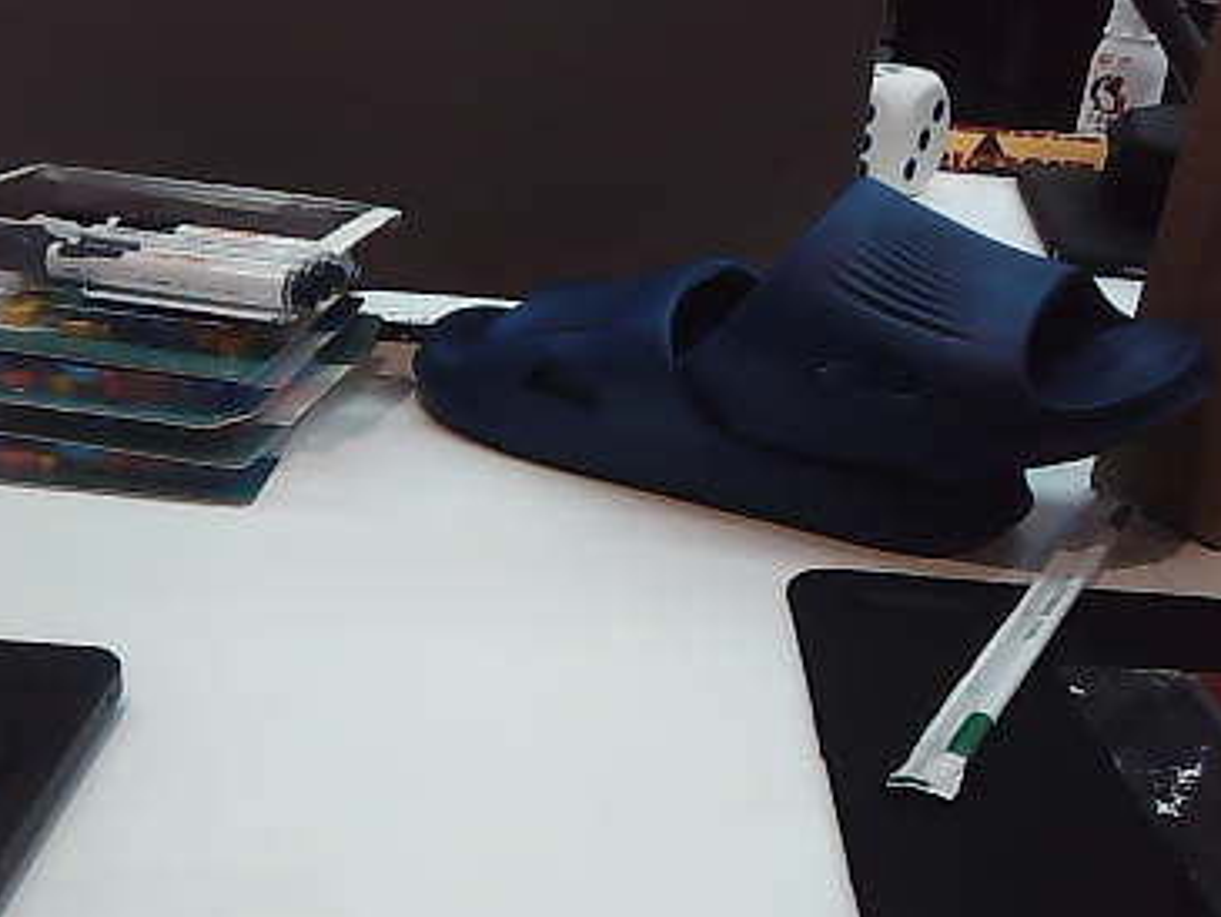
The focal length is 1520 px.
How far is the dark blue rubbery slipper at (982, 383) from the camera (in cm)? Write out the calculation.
Real size: about 13.9 cm
Endpoints: (754, 286), (1118, 441)
Size in the image = sqrt((1118 - 754)^2 + (441 - 286)^2) = 396 px
Depth = focal length * real size / size in the image = 1520 * 13.9 / 396 = 53.4 cm
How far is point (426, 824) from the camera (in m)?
0.402
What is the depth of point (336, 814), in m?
0.405
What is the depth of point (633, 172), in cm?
73.3
